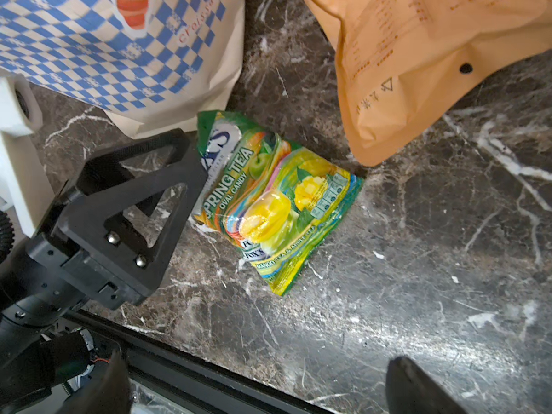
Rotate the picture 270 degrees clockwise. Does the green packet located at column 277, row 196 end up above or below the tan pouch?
below

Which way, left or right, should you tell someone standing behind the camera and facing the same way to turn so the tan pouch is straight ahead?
right

